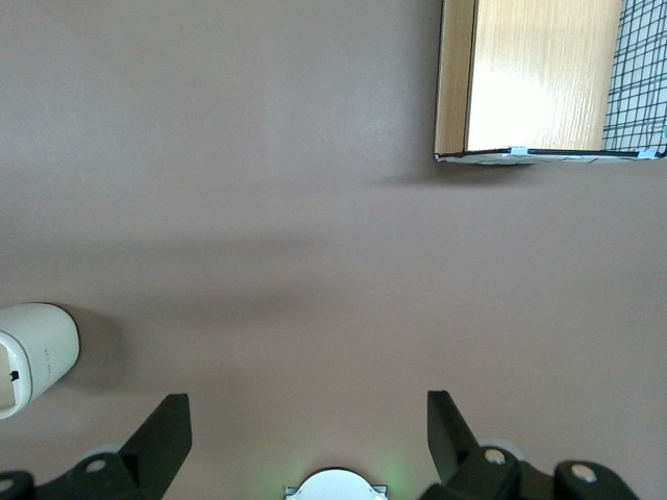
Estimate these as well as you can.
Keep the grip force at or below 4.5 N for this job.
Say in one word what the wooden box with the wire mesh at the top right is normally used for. Storage
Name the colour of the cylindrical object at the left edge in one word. White
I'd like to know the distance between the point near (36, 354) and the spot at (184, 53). 474 millimetres
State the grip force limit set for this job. 4.5 N
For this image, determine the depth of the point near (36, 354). 554 millimetres
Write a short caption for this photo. Gripper above a mostly bare surface
